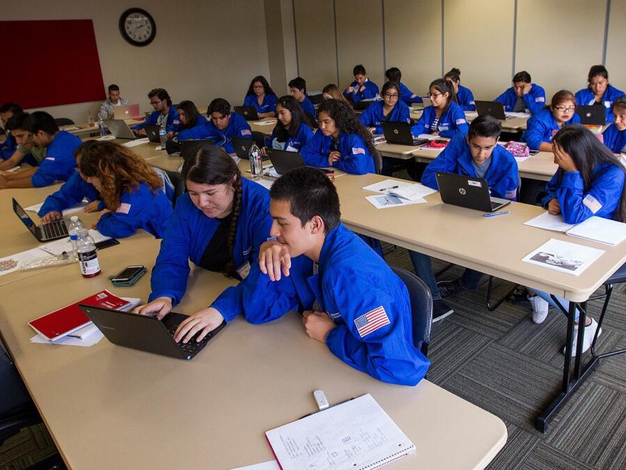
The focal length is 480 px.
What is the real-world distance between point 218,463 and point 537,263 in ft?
4.65

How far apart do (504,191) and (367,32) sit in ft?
22.6

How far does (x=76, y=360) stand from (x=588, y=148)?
2.36m

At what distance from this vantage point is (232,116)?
5.39 m

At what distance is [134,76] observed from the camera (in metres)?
9.30

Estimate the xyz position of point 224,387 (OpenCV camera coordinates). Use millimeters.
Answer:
(-243, 422, 1356)

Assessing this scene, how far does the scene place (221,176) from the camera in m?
1.93

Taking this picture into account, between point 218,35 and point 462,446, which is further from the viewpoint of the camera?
point 218,35

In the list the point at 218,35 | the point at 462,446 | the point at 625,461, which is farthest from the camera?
the point at 218,35

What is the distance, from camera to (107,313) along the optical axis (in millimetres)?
1455

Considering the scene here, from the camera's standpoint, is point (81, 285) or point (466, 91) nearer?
point (81, 285)

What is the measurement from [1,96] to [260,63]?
5022 millimetres

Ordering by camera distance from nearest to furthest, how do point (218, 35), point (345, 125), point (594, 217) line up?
1. point (594, 217)
2. point (345, 125)
3. point (218, 35)

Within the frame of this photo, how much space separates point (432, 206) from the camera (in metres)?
2.69

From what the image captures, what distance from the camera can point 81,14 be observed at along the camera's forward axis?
28.5ft

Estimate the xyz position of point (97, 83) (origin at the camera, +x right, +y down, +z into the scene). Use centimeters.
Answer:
(-386, -272, 896)

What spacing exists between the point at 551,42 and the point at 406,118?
100 inches

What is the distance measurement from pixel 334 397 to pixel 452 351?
1.55 metres

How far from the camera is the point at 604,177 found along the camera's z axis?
2.26m

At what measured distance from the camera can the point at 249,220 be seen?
2.02 m

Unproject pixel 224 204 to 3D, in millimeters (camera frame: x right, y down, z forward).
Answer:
(-358, -124, 1999)

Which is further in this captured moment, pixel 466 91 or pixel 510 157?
pixel 466 91

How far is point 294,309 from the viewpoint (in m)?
1.72
